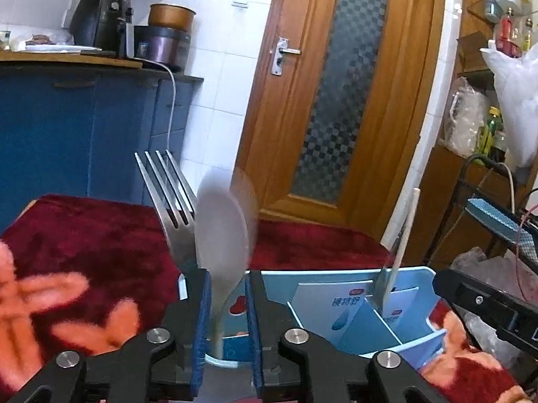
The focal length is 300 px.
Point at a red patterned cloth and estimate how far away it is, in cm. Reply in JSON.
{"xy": [69, 257], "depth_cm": 27.0}
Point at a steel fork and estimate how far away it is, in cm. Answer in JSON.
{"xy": [170, 204], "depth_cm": 13.5}
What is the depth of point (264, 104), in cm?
131.0
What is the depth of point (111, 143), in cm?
89.8
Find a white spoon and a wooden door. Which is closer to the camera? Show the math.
White spoon: pixel (221, 228), depth ~ 11.8 cm
Wooden door: pixel (339, 88), depth ~ 124.5 cm
Compare the depths: 11.8 < 124.5
Answer: white spoon
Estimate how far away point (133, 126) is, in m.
1.00
